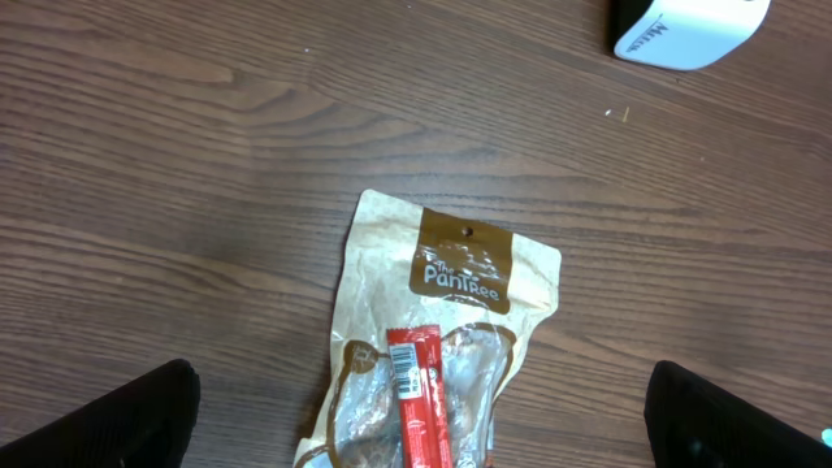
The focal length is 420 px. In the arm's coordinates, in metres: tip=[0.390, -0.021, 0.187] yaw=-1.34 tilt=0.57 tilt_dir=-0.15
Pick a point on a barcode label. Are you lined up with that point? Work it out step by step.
Barcode label: pixel (403, 351)
Spot straight below the gripper: (351, 305)
Error right in the picture ~ 0.031 m
Error up in the picture ~ -0.028 m
Picture right, in the arm's axes = (cos(yaw), sin(yaw)) = (cos(-1.34), sin(-1.34)) = (0.229, -0.973)
Picture up, in the arm's axes = (-sin(yaw), cos(yaw)) = (0.973, 0.229)
Move = error right * picture right + error up * picture up = 0.031 * (0.229, -0.973) + (-0.028) * (0.973, 0.229) = (-0.020, -0.037) m
Goal = tip + move = (0.390, -0.021) + (-0.020, -0.037) = (0.370, -0.058) m
Length of the move = sqrt((-0.020)**2 + (-0.037)**2) = 0.042 m
Lined up (within 0.02 m)? 0.042 >= 0.02, so no
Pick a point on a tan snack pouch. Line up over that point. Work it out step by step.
Tan snack pouch: pixel (440, 271)
Spot straight below the gripper: (351, 305)
Error right in the picture ~ 0.056 m
Error up in the picture ~ 0.023 m
Picture right, in the arm's axes = (cos(yaw), sin(yaw)) = (cos(-1.34), sin(-1.34)) = (0.229, -0.973)
Picture up, in the arm's axes = (-sin(yaw), cos(yaw)) = (0.973, 0.229)
Move = error right * picture right + error up * picture up = 0.056 * (0.229, -0.973) + 0.023 * (0.973, 0.229) = (0.035, -0.049) m
Goal = tip + move = (0.390, -0.021) + (0.035, -0.049) = (0.425, -0.070) m
Length of the move = sqrt(0.035**2 + (-0.049)**2) = 0.060 m
Lined up before moving (within 0.02 m)? 0.060 >= 0.02, so no
